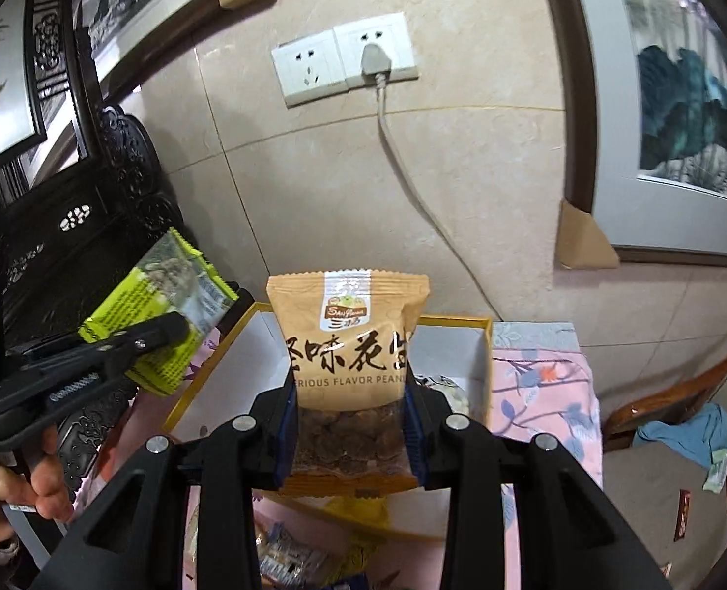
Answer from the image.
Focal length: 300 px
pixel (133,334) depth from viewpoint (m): 0.13
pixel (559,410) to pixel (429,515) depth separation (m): 0.05
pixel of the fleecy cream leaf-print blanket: not in the image
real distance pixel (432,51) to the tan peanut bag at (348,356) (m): 0.34
